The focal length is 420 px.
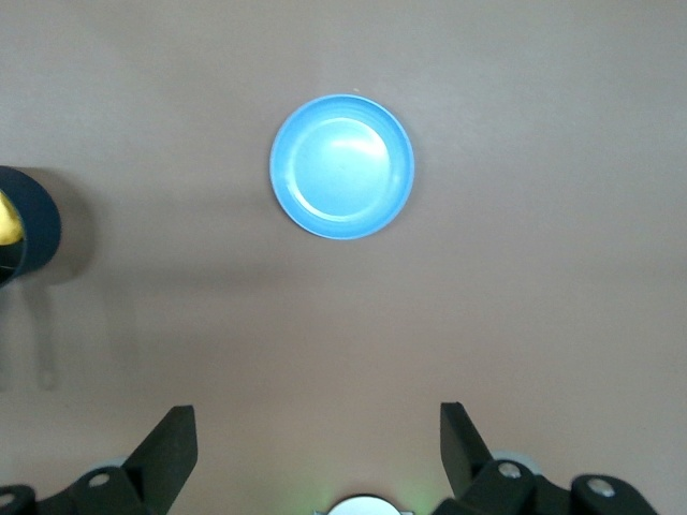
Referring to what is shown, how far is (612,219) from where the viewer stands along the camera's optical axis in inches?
24.50

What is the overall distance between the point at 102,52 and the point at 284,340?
0.480 meters

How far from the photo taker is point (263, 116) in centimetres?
57.8

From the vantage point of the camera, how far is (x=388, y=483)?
72.5cm

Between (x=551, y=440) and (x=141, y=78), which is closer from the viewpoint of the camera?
(x=141, y=78)

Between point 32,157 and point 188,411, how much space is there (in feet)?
2.023

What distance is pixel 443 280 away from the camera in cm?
64.0

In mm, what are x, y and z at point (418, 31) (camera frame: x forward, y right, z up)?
(555, 97, 306)

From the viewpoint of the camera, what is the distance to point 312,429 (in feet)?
2.284

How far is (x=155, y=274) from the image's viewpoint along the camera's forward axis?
62.9 cm

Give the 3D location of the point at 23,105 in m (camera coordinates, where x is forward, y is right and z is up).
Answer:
(0.567, -0.445, 0.212)

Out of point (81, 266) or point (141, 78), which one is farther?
point (81, 266)

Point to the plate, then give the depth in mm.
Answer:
[340, 165], 587 mm

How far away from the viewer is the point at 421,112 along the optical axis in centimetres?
58.0

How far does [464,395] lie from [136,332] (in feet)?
1.766

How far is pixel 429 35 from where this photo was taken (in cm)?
55.6

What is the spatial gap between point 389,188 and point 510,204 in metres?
0.185
